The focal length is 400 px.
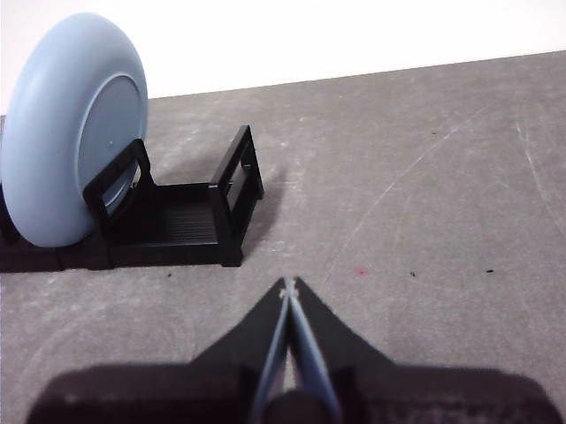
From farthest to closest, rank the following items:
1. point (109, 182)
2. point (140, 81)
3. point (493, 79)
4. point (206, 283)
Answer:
point (493, 79) > point (140, 81) > point (109, 182) > point (206, 283)

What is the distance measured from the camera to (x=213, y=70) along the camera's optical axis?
75.8 centimetres

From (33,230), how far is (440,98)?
1.701 feet

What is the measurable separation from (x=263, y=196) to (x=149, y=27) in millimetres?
501

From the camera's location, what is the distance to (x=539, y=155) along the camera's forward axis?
40.5 centimetres

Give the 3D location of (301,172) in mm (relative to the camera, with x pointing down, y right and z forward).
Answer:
(-43, 12, 448)

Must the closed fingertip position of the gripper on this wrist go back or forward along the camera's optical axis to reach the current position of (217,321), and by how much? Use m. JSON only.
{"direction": "forward", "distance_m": 0.148}

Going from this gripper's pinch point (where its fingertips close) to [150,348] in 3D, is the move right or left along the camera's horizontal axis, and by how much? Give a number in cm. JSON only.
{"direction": "left", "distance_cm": 9.4}

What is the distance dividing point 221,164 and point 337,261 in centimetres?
12.0

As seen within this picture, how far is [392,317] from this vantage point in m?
0.263

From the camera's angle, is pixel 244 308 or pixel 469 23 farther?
pixel 469 23

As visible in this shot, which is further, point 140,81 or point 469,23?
point 469,23

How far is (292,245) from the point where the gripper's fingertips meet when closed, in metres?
0.208

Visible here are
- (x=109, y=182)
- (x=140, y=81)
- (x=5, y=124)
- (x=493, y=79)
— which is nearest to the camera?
(x=5, y=124)

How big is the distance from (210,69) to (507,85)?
1.658ft

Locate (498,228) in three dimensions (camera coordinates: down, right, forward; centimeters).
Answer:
(1.4, 16.7, 32.1)

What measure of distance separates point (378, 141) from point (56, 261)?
362 millimetres

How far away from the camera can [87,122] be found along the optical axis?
29.4 cm

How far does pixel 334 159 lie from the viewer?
18.23 inches

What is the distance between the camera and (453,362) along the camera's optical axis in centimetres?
23.1

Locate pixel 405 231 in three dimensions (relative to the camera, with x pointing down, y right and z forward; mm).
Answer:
(18, 97, 334)

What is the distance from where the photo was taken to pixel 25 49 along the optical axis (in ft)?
2.525

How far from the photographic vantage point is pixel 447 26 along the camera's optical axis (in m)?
0.682

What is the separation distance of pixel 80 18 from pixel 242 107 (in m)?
0.389

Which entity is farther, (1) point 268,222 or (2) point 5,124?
(1) point 268,222

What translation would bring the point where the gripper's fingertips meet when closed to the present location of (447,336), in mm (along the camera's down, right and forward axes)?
(51, 97, 111)

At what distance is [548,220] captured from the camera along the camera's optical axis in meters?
0.320
